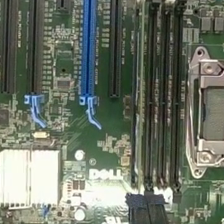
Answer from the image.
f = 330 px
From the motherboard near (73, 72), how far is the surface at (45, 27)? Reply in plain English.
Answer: The 3D distance between the motherboard near (73, 72) and the surface at (45, 27) comes to 4.2 cm.
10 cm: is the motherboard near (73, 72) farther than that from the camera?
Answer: Yes.
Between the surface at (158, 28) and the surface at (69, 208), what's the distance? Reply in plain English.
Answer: The surface at (158, 28) and the surface at (69, 208) are 15.9 cm apart.
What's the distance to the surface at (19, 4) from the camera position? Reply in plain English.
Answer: Seen from the camera, the surface at (19, 4) lies at a depth of 25.4 cm.
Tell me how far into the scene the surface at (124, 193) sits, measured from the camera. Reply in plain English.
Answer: The distance from the camera to the surface at (124, 193) is 26.5 cm.
